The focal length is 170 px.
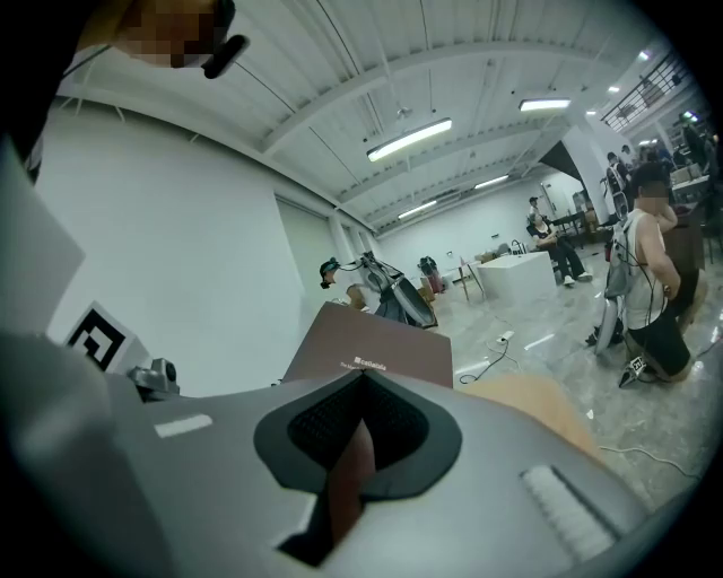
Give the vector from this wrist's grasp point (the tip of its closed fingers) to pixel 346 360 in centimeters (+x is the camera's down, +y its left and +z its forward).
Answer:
(1.6, 1.2, 4.0)

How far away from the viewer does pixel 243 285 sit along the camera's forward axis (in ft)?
3.378

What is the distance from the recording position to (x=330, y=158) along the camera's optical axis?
199.9cm

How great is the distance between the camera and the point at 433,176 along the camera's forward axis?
3276 millimetres

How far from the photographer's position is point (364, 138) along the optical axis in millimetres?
1819

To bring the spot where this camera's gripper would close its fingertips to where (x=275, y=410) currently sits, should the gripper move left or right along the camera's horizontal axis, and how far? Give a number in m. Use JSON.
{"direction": "left", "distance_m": 0.028}

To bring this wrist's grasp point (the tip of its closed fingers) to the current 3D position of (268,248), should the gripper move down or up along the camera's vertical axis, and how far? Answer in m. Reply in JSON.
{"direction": "up", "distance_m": 0.361}

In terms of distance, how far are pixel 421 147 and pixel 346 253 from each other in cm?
222.1

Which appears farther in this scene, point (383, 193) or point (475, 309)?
point (383, 193)

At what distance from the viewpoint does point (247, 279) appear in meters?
1.076

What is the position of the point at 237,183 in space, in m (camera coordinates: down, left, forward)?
(-0.902, 1.154, 1.183)

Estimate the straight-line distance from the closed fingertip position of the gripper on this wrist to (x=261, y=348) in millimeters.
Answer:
1175

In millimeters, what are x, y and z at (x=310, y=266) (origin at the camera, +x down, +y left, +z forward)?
(-225, 732, 2131)

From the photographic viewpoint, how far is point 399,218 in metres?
4.569

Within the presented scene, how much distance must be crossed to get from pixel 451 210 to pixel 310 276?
4.168 metres

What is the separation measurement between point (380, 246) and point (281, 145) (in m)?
3.881

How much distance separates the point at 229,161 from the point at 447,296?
180.82 inches

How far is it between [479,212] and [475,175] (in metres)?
1.047

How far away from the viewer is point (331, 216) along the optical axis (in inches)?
120.28

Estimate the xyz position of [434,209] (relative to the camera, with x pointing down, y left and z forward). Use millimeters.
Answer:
(-2043, -1821, 4278)

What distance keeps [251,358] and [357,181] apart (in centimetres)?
298.5

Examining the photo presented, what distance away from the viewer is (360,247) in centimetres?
381.5

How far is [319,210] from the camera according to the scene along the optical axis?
2705mm

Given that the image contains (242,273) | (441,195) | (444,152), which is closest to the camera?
(242,273)

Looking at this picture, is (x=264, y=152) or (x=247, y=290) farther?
(x=264, y=152)

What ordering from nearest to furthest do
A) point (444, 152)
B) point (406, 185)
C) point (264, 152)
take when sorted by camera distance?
point (264, 152) → point (444, 152) → point (406, 185)

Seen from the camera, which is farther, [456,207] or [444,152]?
[456,207]
